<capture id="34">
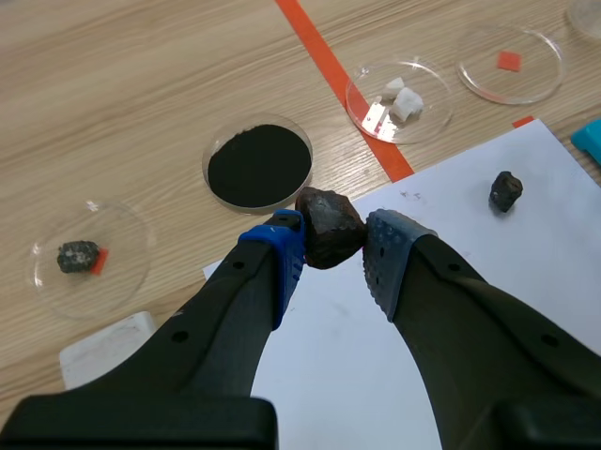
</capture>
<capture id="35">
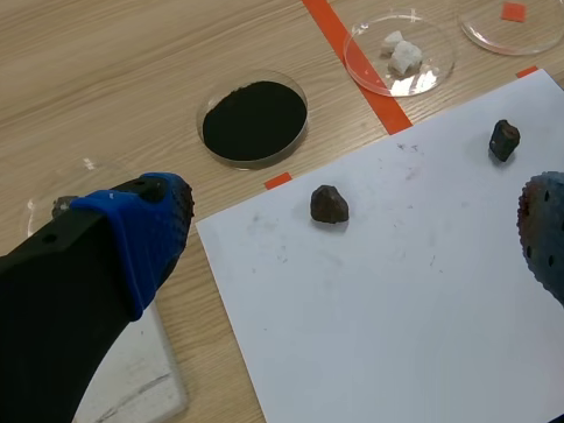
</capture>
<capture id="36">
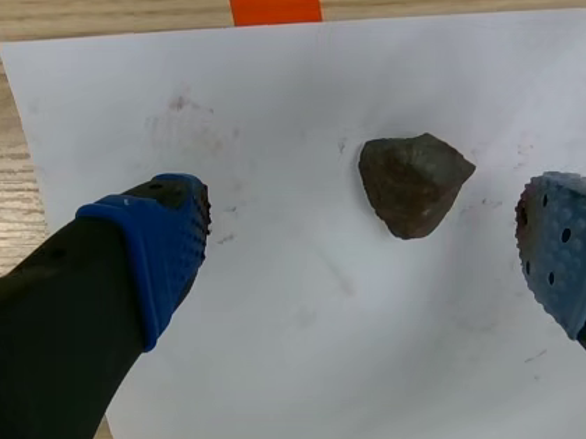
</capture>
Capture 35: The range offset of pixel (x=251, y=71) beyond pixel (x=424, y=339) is 115 millimetres.
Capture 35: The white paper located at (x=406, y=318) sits 285 millimetres from the camera.
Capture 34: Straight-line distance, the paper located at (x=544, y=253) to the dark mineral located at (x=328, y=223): 206 millimetres.
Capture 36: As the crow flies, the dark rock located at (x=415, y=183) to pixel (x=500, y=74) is 34 millimetres.
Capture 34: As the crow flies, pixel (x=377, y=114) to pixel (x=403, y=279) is 232 millimetres.
